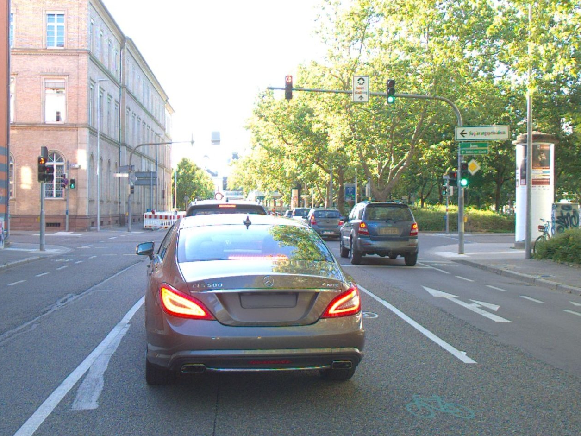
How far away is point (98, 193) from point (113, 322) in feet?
115

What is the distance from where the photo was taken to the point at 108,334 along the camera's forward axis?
914cm

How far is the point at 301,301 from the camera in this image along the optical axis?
575 cm

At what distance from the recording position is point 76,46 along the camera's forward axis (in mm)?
43443

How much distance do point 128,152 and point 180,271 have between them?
2117 inches

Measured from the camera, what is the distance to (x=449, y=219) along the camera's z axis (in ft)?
155

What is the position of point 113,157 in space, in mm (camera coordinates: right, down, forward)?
(-12702, -4155, 53049)

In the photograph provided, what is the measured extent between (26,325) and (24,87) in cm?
3646

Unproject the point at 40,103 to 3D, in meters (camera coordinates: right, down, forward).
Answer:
(-14.72, -6.43, 43.36)

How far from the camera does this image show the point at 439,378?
6.86 meters

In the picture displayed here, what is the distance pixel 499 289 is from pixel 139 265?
9.57 meters

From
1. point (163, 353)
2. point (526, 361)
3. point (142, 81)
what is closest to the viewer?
point (163, 353)

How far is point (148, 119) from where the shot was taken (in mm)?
70983

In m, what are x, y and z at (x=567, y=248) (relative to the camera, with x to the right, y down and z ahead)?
(7.52, 0.78, 20.73)

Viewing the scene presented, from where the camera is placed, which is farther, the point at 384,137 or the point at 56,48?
the point at 384,137

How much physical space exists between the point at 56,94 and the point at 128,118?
49.3ft

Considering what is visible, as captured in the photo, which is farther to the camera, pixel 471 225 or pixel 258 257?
pixel 471 225

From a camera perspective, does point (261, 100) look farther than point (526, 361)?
Yes

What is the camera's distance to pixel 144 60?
208ft

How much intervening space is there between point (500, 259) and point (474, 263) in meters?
1.00

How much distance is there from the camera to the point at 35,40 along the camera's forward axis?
43266 millimetres

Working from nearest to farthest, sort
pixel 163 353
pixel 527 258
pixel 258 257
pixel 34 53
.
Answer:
pixel 163 353 < pixel 258 257 < pixel 527 258 < pixel 34 53

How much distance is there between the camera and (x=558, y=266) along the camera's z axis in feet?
65.3
